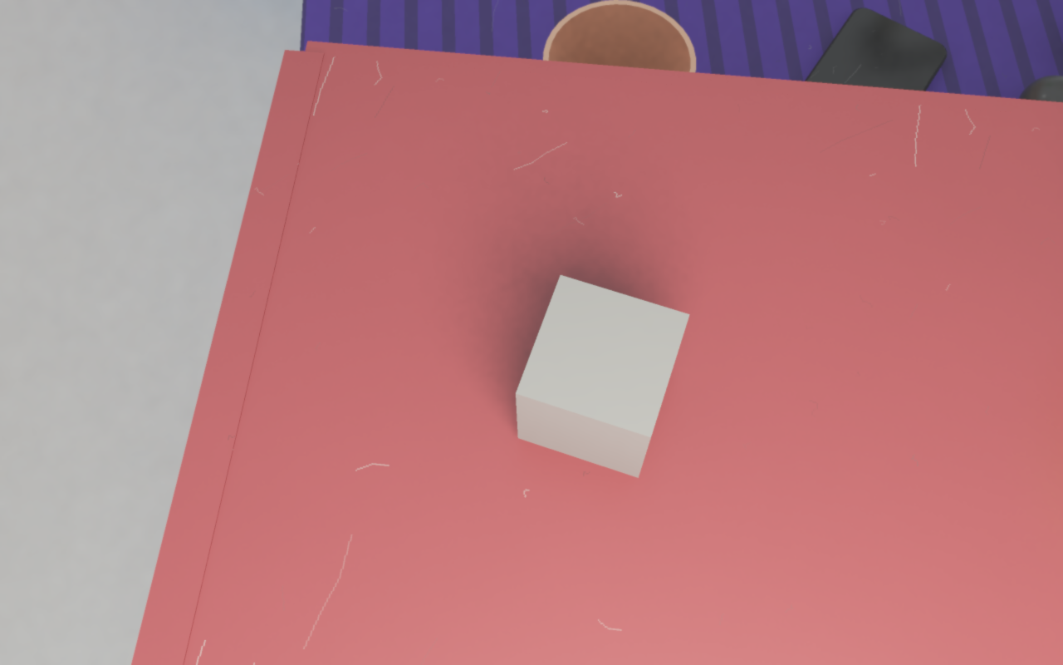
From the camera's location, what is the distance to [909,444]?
20.9 cm

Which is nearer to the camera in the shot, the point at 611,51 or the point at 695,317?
the point at 695,317

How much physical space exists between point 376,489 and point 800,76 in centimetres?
58.0

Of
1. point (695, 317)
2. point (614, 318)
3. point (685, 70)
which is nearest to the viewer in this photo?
point (614, 318)

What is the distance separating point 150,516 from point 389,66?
133.8 cm

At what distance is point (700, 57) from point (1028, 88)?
0.686 ft

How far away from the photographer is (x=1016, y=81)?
27.72 inches

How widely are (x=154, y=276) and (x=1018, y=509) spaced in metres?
1.555

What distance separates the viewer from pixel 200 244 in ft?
5.328

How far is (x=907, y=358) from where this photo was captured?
0.216 metres

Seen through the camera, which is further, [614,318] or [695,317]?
[695,317]

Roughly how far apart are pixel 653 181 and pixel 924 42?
554 mm

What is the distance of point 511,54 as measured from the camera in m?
0.715

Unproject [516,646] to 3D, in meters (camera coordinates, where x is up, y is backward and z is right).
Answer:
(-0.058, -0.193, -0.003)

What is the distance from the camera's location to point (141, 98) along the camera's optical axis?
5.699 ft

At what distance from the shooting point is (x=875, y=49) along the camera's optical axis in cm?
70.5

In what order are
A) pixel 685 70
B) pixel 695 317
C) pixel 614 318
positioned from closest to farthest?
pixel 614 318 → pixel 695 317 → pixel 685 70

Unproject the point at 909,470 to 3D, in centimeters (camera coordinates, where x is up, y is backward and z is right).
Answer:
(-2.7, -20.6, 7.5)

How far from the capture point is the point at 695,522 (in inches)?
7.97

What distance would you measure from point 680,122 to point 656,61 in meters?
0.393

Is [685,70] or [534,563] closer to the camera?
[534,563]

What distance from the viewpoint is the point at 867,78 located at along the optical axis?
2.282 ft

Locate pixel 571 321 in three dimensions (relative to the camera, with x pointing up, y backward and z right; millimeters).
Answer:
(2, -192, 7)
